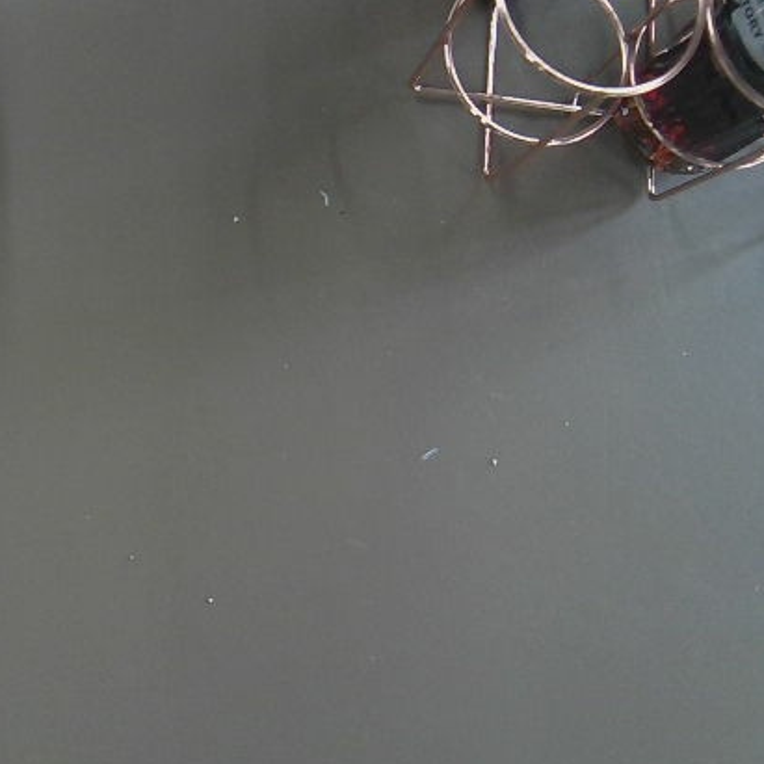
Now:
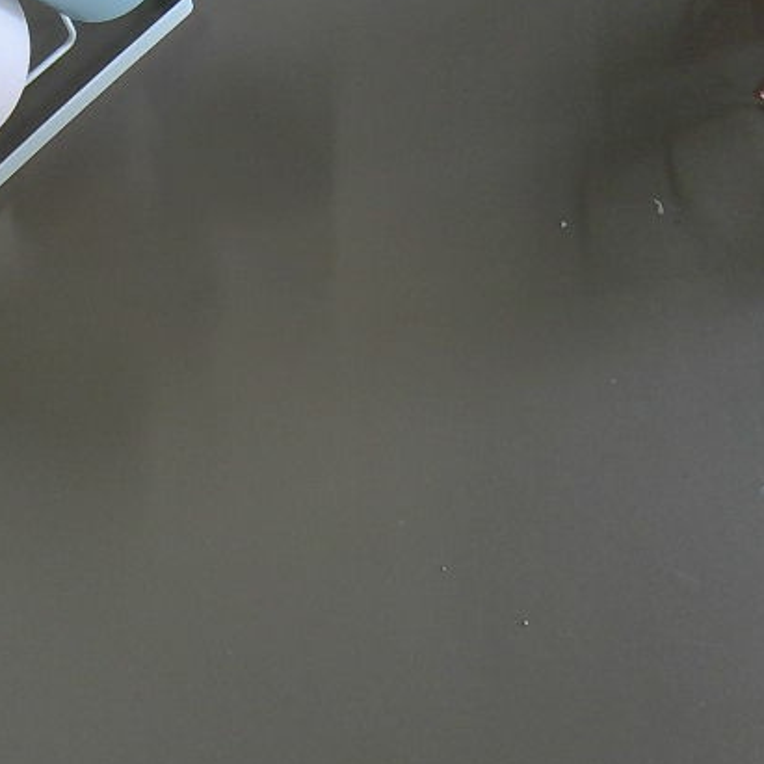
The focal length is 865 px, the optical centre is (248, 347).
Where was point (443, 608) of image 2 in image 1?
[131, 596]
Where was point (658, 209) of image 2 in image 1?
[324, 200]
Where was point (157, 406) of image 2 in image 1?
out of view
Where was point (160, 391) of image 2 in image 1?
out of view
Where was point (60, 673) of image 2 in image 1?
out of view
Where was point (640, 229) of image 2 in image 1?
[308, 220]
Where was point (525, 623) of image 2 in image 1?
[209, 602]
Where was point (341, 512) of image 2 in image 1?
[28, 513]
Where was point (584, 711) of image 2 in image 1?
[266, 677]
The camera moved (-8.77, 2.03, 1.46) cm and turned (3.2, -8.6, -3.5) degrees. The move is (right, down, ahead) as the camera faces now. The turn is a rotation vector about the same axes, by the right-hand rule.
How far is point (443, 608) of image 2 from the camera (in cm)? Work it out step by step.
In image 1: (131, 596)
Lens distortion: small
With the camera's turn undone = (131, 596) rotated by (-3.2, 8.6, 3.5) degrees = (244, 643)
Disparity in x = 244 - 443 = -199 px
Pixels from centre = 244 - 248 = -4 px
Depth = (focal length * move right - pixels from centre * move ahead) / disparity = (865 * (-8.77) - (-4) * 1.46) / (-199) = (-7586.05 - (-5.84)) / (-199) = -7580.21 / (-199) = 38.1 cm
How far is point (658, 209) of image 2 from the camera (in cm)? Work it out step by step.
In image 1: (324, 200)
Lens distortion: small
With the camera's turn undone = (324, 200) rotated by (-3.2, 8.6, 3.5) degrees = (464, 255)
Disparity in x = 464 - 658 = -194 px
Pixels from centre = 464 - 248 = 216 px
Depth = (focal length * move right - pixels from centre * move ahead) / disparity = (865 * (-8.77) - 216 * 1.46) / (-194) = (-7586.05 - 315.36) / (-194) = -7901.41 / (-194) = 40.7 cm
